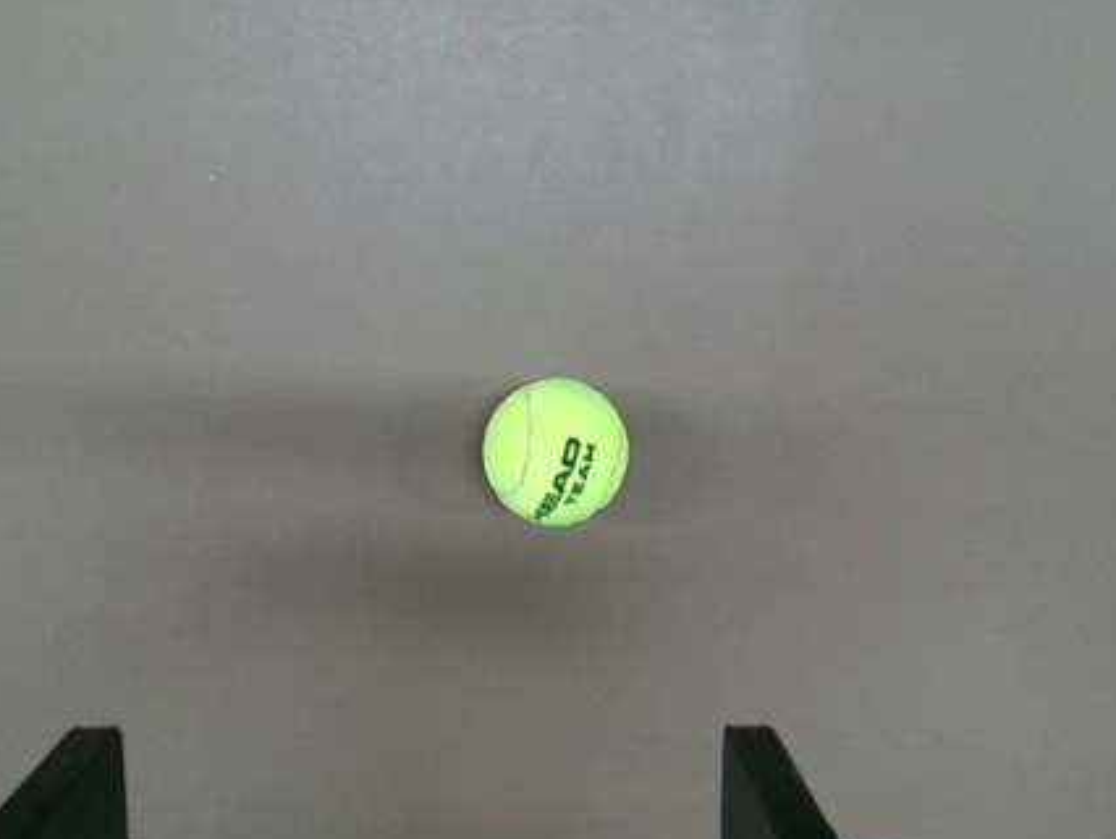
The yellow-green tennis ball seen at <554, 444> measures 6.9 centimeters across.
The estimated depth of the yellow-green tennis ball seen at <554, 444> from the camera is 47.0 centimeters.
